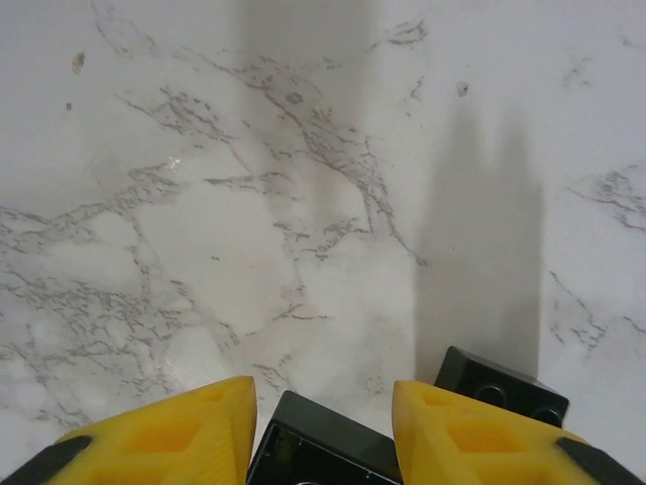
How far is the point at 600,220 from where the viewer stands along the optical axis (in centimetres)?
13.1

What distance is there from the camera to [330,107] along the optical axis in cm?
13.6

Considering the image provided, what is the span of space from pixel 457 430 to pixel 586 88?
12.4cm

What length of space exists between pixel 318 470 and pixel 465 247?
0.083 meters

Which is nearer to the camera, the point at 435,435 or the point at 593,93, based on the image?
the point at 435,435

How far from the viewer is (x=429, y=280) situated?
0.133 m

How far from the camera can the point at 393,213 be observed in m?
0.134

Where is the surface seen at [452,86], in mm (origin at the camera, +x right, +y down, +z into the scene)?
(44, -54, 134)

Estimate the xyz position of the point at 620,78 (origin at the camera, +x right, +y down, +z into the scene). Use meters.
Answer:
(0.100, -0.056, 0.132)

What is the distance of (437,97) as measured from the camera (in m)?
0.135

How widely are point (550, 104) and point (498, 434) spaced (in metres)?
0.112

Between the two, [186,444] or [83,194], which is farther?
[83,194]

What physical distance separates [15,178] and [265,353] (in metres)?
0.109

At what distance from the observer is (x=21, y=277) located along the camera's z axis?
13.9cm

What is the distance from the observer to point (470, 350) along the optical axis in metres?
0.132

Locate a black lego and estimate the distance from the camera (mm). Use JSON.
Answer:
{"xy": [323, 449], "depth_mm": 85}

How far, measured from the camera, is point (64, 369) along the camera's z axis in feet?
0.452
